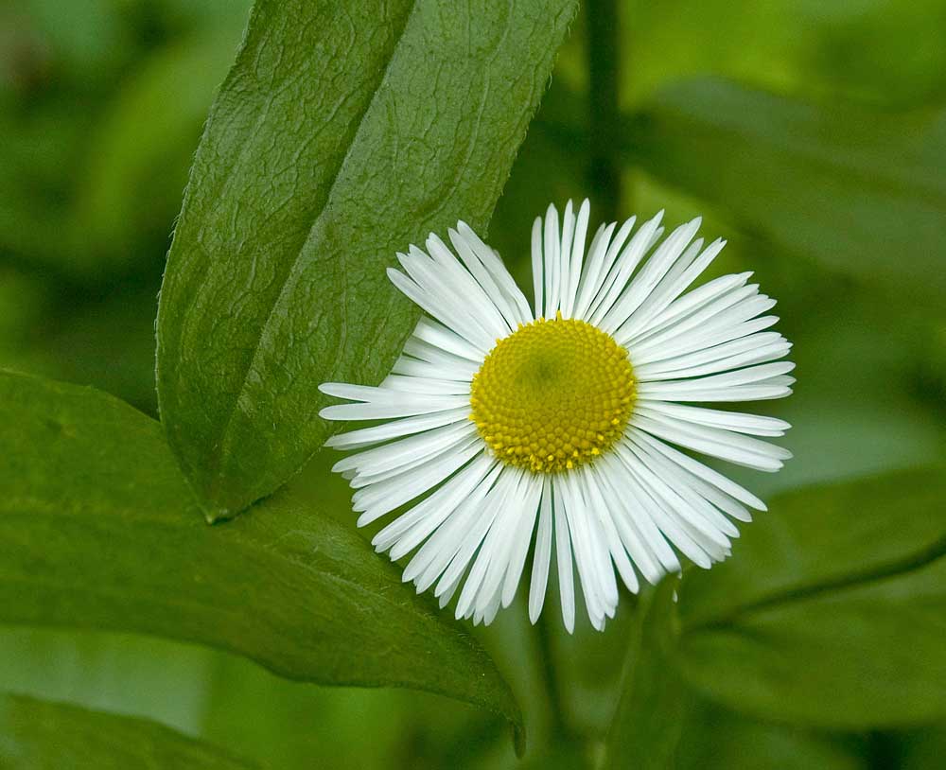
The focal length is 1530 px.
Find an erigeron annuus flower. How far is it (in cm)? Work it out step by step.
Position in the image: (563, 416)
Endpoints: (359, 518), (771, 306)
Size in pixels = sqrt((771 - 359)^2 + (518 - 306)^2) = 463 px
Actual size: about 1.6 cm
Distance from the camera = focal length * actual size / size in pixels = 1530 * 1.6 / 463 = 5.3 cm
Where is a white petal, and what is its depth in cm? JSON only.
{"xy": [540, 553], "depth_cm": 5.2}
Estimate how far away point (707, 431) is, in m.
0.053
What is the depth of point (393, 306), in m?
0.053
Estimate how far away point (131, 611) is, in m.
0.045
